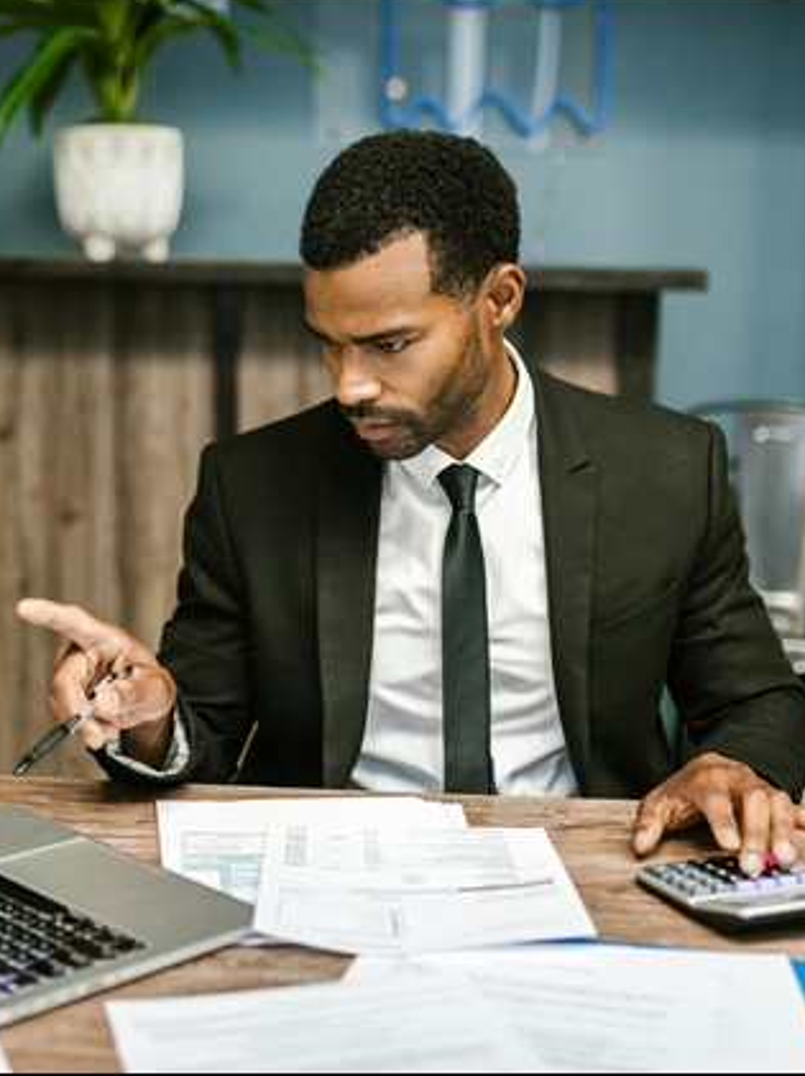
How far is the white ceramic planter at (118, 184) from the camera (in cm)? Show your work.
Opposite edges: (107, 123), (107, 261)
Real size ≈ 26.4 cm
Size in the image = 261 - 123 = 138 px
Focal length ≈ 1560 px
Depth = focal length * real size / size in the image = 1560 * 26.4 / 138 = 298.4 cm
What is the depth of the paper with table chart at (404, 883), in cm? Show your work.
Opposite edges: (252, 917), (592, 921)
Real size ≈ 25.2 cm
Size in the image = sqrt((592 - 252)^2 + (921 - 917)^2) = 340 px
Depth = focal length * real size / size in the image = 1560 * 25.2 / 340 = 115.6 cm
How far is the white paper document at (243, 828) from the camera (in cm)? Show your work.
Opposite edges: (158, 833), (466, 826)
Real size ≈ 26.1 cm
Size in the image = sqrt((466 - 158)^2 + (833 - 826)^2) = 308 px
Depth = focal length * real size / size in the image = 1560 * 26.1 / 308 = 132.2 cm
